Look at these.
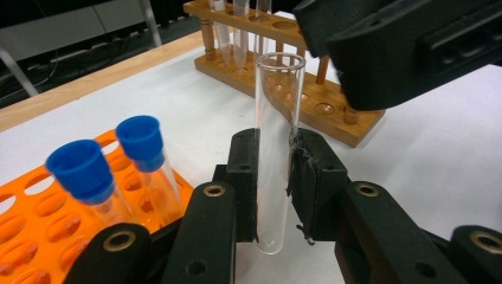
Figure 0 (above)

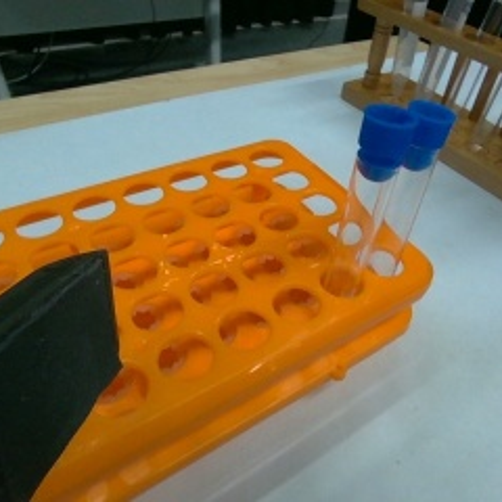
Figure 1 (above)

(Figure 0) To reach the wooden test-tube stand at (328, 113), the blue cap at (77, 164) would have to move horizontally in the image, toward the right.
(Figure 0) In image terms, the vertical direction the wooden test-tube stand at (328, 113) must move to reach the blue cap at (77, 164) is down.
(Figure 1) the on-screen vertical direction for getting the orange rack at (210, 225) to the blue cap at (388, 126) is up
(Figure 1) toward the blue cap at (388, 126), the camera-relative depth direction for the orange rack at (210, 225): closer
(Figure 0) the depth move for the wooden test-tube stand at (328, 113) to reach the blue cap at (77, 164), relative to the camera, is closer
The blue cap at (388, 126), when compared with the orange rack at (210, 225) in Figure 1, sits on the right.
